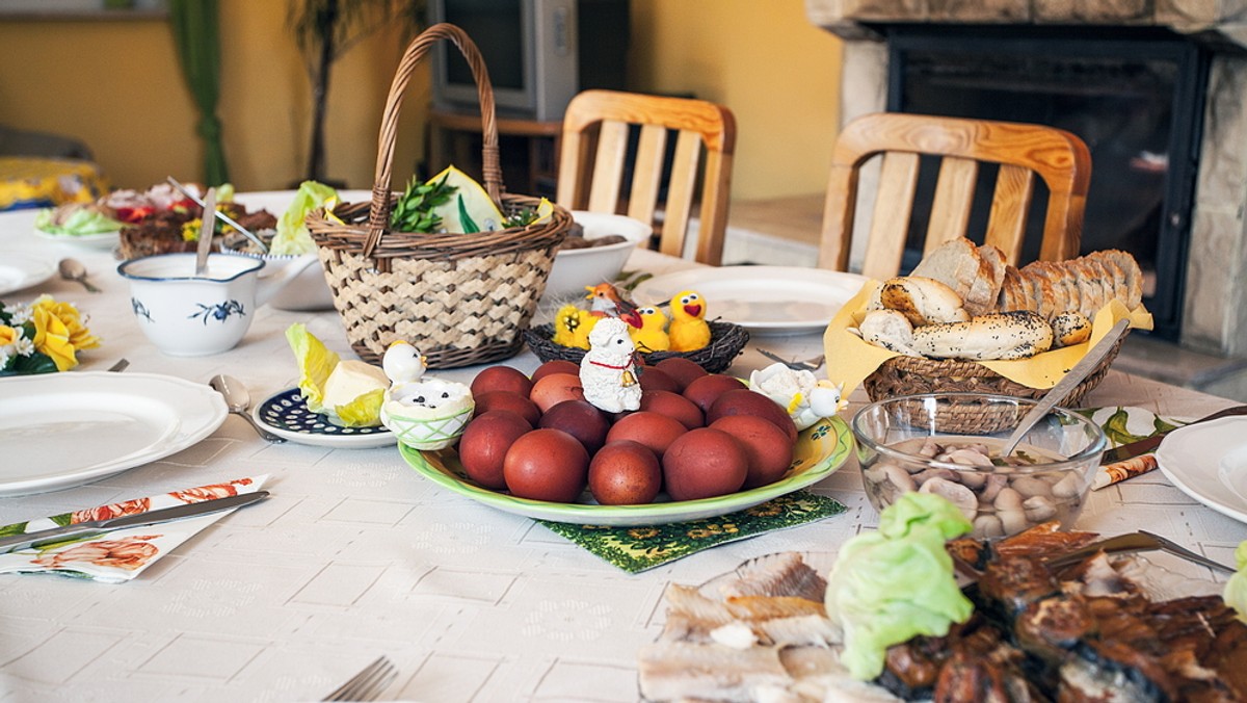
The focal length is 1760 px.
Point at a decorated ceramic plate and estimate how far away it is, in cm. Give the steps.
Location: (803, 473)
Edges: (422, 473), (848, 454)
Apparent size = sqrt((848 - 422)^2 + (473 - 454)^2) = 426 px
Real size: about 29.8 cm
Depth = focal length * real size / apparent size = 1760 * 29.8 / 426 = 123.1 cm
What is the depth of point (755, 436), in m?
1.238
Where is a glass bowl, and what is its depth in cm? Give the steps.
Location: (974, 459)
Edges: (854, 436), (1093, 476)
Apparent size = sqrt((1093 - 854)^2 + (476 - 436)^2) = 242 px
Real size: about 16.7 cm
Depth = focal length * real size / apparent size = 1760 * 16.7 / 242 = 121.5 cm
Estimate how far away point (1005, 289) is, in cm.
145.8
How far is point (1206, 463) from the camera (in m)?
1.285
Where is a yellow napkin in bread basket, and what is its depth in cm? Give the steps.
Location: (1017, 371)
Edges: (823, 348), (1149, 329)
Apparent size = sqrt((1149 - 823)^2 + (348 - 329)^2) = 327 px
Real size: about 25.9 cm
Depth = focal length * real size / apparent size = 1760 * 25.9 / 327 = 139.4 cm
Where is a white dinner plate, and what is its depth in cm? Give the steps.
Location: (761, 296)
Edges: (636, 288), (855, 293)
Apparent size = sqrt((855 - 636)^2 + (293 - 288)^2) = 219 px
Real size: about 23.3 cm
Depth = focal length * real size / apparent size = 1760 * 23.3 / 219 = 187.3 cm
